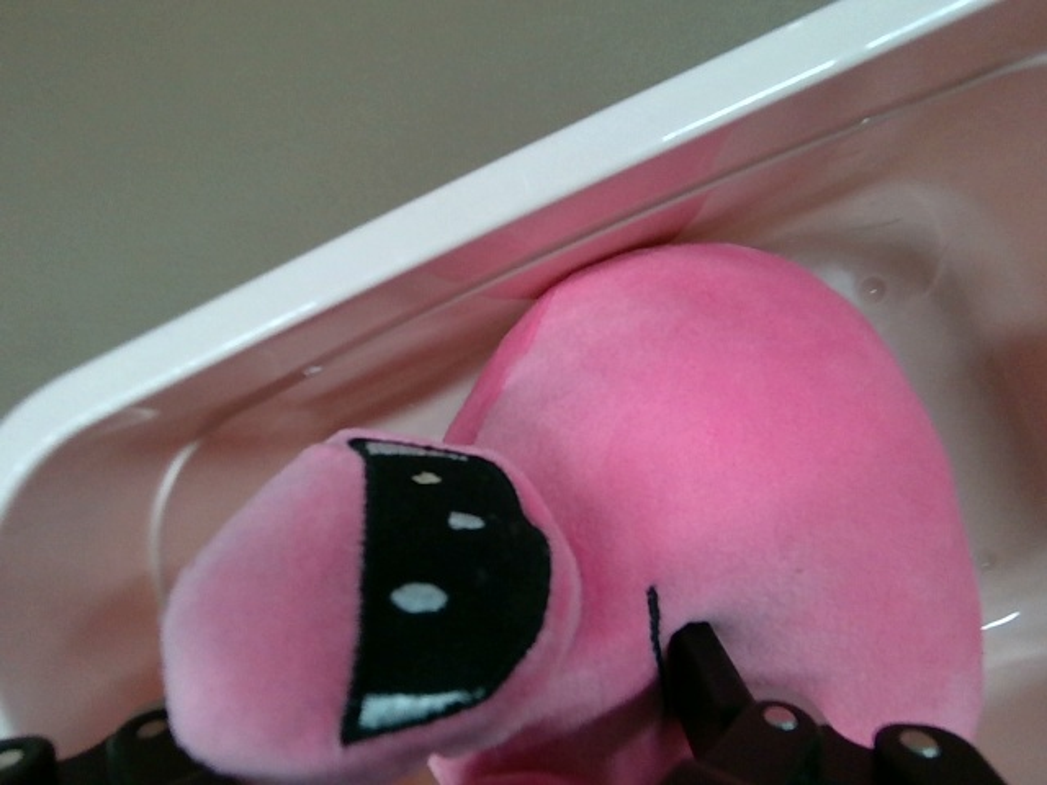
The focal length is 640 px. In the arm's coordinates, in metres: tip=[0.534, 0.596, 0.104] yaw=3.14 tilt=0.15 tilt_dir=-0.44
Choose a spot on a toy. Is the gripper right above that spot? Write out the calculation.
Toy: pixel (692, 442)
Going straight down, the gripper lands at: (530, 525)
Gap right in the image ≈ 0.051 m
Gap up in the image ≈ 0.049 m
Image right, in the arm's axes = (cos(yaw), sin(yaw)) = (cos(3.14), sin(3.14)) = (-1.000, 0.002)
Image up, in the arm's axes = (-sin(yaw), cos(yaw)) = (-0.002, -1.000)
Move = gap right × image right + gap up × image up = 0.051 × (-1.000, 0.002) + 0.049 × (-0.002, -1.000) = (-0.051, -0.049) m
Goal = tip + move = (0.534, 0.596) + (-0.051, -0.049) = (0.483, 0.547) m
Length of the move = √((-0.051)² + (-0.049)²) = 0.071 m
Lined up (within 0.02 m)? 0.071 ≥ 0.02, so no
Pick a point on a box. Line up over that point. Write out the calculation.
Box: pixel (900, 187)
Going straight down, the gripper lands at: (530, 525)
Gap right in the image ≈ 0.142 m
Gap up in the image ≈ 0.131 m
Image right, in the arm's axes = (cos(yaw), sin(yaw)) = (cos(3.14), sin(3.14)) = (-1.000, 0.002)
Image up, in the arm's axes = (-sin(yaw), cos(yaw)) = (-0.002, -1.000)
Move = gap right × image right + gap up × image up = 0.142 × (-1.000, 0.002) + 0.131 × (-0.002, -1.000) = (-0.142, -0.131) m
Goal = tip + move = (0.534, 0.596) + (-0.142, -0.131) = (0.392, 0.465) m
Length of the move = √((-0.142)² + (-0.131)²) = 0.193 m
Lined up before the move (within 0.02 m)? 0.193 ≥ 0.02, so no
